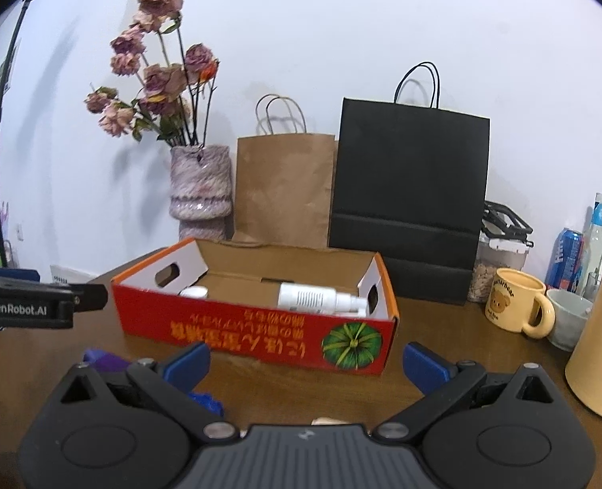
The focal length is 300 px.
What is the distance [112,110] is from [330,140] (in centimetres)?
42.5

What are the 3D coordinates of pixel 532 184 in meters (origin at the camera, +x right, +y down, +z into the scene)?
(0.481, -0.141, 0.471)

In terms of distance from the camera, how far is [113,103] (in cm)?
44.1

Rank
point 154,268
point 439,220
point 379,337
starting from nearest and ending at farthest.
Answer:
point 379,337
point 154,268
point 439,220

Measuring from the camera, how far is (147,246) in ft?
2.491

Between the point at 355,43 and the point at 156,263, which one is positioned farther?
the point at 355,43

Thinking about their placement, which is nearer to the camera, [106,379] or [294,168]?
[106,379]

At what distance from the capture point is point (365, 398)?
0.248m

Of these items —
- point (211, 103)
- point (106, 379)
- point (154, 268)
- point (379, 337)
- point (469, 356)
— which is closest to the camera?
point (106, 379)

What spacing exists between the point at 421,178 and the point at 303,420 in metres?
0.388

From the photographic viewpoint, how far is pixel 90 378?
64 mm

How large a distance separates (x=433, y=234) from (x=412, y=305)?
4.77 inches

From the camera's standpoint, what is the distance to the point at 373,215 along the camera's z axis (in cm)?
47.2

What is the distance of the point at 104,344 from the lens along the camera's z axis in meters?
0.290

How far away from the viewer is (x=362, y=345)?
27.0 cm

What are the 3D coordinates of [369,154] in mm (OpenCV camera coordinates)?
(110, -147, 456)

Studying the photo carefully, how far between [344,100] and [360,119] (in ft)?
0.138

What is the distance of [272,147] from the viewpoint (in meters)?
0.550

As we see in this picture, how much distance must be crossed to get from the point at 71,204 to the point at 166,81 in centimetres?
73.9

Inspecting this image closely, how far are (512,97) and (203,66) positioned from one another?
59.0cm

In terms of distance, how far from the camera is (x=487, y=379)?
7.4 cm

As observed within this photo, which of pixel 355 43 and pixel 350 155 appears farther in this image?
pixel 355 43

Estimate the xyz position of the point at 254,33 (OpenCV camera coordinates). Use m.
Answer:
(-0.107, -0.486, 0.544)
